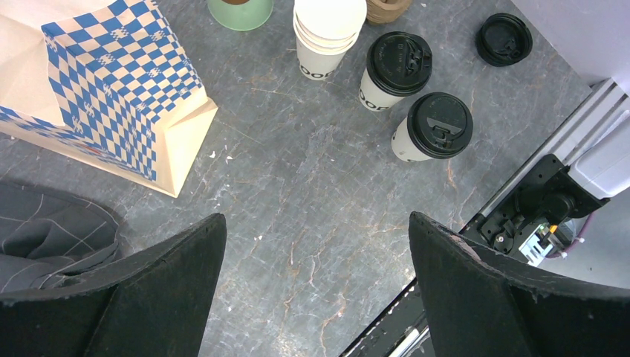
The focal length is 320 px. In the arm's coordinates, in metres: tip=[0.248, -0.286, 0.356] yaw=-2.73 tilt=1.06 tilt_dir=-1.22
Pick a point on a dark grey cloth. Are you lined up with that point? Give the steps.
Dark grey cloth: at (58, 228)
Where the gripper would land if lowered vertically: (290, 230)
Gap right in the image ≈ -0.300 m
Gap up in the image ≈ 0.001 m
Image right, in the arm's axes = (cos(yaw), sin(yaw)) = (cos(-2.73), sin(-2.73)) = (-0.916, -0.400)
Image up, in the arm's axes = (-sin(yaw), cos(yaw)) = (0.400, -0.916)
Move = gap right × image right + gap up × image up = -0.300 × (-0.916, -0.400) + 0.001 × (0.400, -0.916) = (0.275, 0.119) m
Goal = tip + move = (0.248, -0.286) + (0.275, 0.119) = (0.523, -0.167) m
Length of the move = √(0.275² + 0.119²) = 0.300 m
Lined up (within 0.02 m)? 0.300 ≥ 0.02, so no
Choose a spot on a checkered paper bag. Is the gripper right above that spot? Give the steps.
Checkered paper bag: at (105, 102)
Where the gripper would land if lowered vertically: (290, 230)
Gap right in the image ≈ -0.169 m
Gap up in the image ≈ 0.108 m
Image right, in the arm's axes = (cos(yaw), sin(yaw)) = (cos(-2.73), sin(-2.73)) = (-0.916, -0.400)
Image up, in the arm's axes = (-sin(yaw), cos(yaw)) = (0.400, -0.916)
Move = gap right × image right + gap up × image up = -0.169 × (-0.916, -0.400) + 0.108 × (0.400, -0.916) = (0.198, -0.031) m
Goal = tip + move = (0.248, -0.286) + (0.198, -0.031) = (0.446, -0.317) m
Length of the move = √(0.198² + (-0.031)²) = 0.200 m
Lined up (within 0.02 m)? 0.200 ≥ 0.02, so no
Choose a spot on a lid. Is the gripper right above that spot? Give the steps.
Lid: at (440, 117)
Where the gripper would land if lowered vertically: (290, 230)
Gap right in the image ≈ 0.188 m
Gap up in the image ≈ 0.143 m
Image right, in the arm's axes = (cos(yaw), sin(yaw)) = (cos(-2.73), sin(-2.73)) = (-0.916, -0.400)
Image up, in the arm's axes = (-sin(yaw), cos(yaw)) = (0.400, -0.916)
Move = gap right × image right + gap up × image up = 0.188 × (-0.916, -0.400) + 0.143 × (0.400, -0.916) = (-0.115, -0.206) m
Goal = tip + move = (0.248, -0.286) + (-0.115, -0.206) = (0.133, -0.492) m
Length of the move = √((-0.115)² + (-0.206)²) = 0.236 m
Lined up (within 0.02 m)? 0.236 ≥ 0.02, so no
